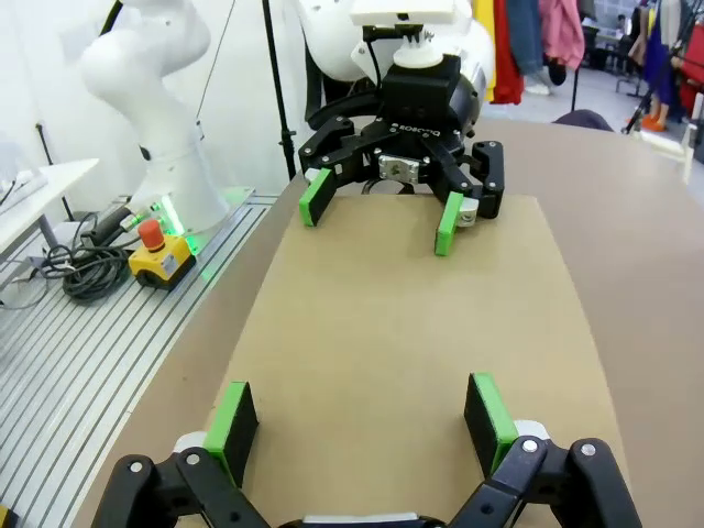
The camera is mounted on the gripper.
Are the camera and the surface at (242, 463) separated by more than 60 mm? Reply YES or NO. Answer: YES.
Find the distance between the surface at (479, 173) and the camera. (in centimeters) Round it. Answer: 28 cm.
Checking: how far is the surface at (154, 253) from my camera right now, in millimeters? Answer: 567 mm.
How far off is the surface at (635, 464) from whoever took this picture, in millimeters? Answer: 185 mm.
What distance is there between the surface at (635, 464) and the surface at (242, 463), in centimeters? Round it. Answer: 23 cm.
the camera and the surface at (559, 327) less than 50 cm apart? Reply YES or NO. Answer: YES.
